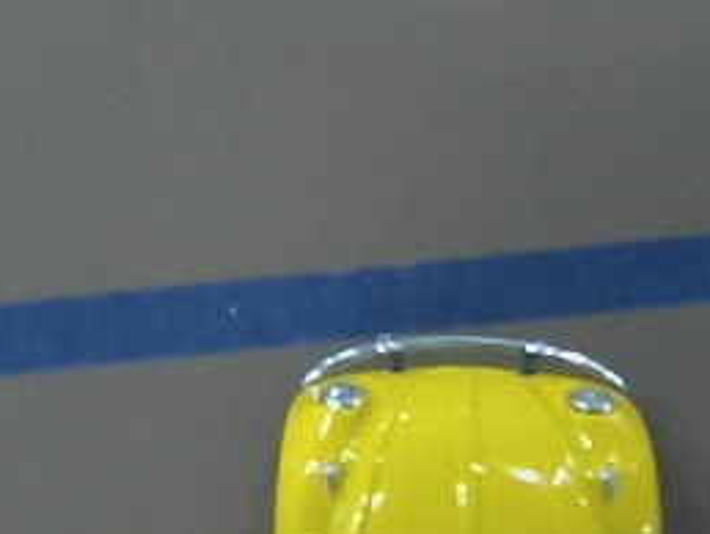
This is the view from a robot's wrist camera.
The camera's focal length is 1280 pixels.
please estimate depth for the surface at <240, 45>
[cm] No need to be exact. 19 cm, roughly.
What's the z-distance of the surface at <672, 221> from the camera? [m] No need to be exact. Depth: 0.19 m.
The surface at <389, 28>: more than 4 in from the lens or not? Yes.
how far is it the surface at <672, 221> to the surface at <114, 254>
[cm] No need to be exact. Best guess: 8 cm.
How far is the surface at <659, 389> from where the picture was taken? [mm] 185 mm.
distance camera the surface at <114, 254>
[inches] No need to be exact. Roughly 7 in.
